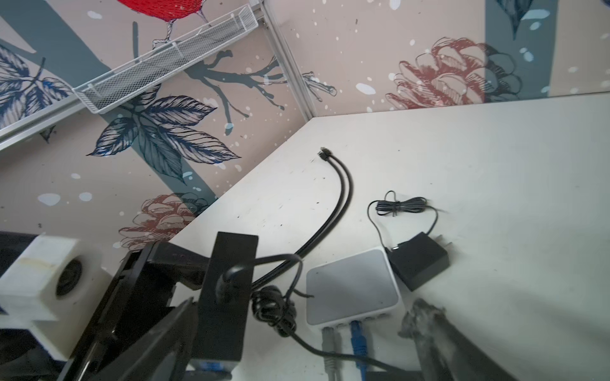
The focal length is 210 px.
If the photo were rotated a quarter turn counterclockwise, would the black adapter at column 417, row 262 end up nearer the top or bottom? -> Top.
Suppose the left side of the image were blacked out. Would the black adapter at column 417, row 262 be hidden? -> No.
